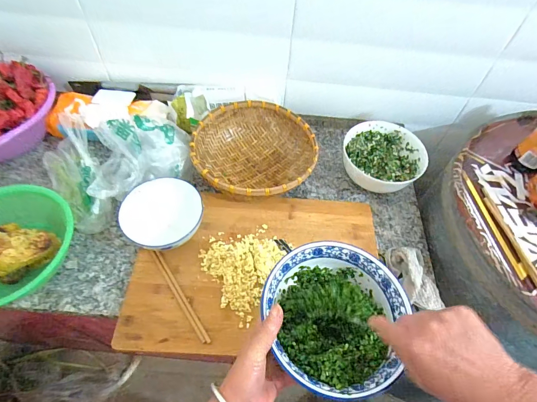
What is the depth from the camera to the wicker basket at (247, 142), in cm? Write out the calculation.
Edges: (190, 149), (319, 150)
True size across the line of sight ~ 29.7 cm
Size in the image = sqrt((319 - 190)**2 + (150 - 149)**2) = 129 px
Focal length ~ 320 px
Depth = focal length * true size / size in the image = 320 * 29.7 / 129 = 73.7 cm
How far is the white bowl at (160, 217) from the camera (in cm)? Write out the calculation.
Edges: (118, 213), (203, 213)
True size across the line of sight ~ 16.4 cm
Size in the image = 203 - 118 = 85 px
Depth = focal length * true size / size in the image = 320 * 16.4 / 85 = 61.7 cm
